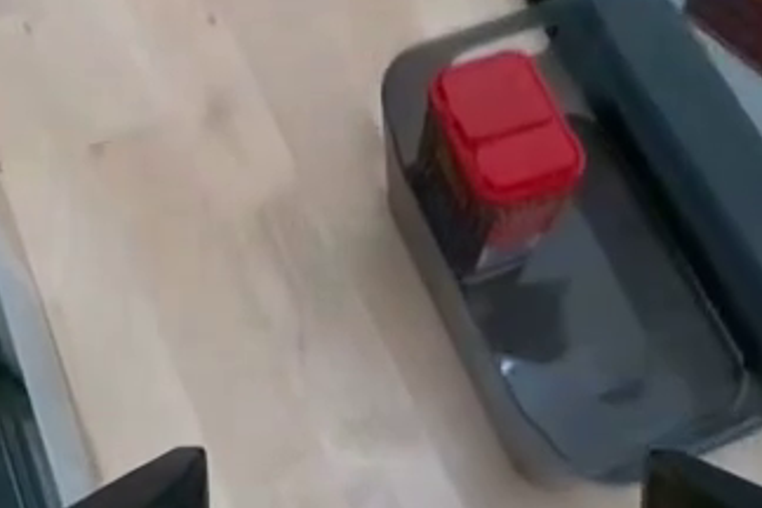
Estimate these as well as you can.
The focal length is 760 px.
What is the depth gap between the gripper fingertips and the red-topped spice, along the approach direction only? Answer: It's 20.8 cm.
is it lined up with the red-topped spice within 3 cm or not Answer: No
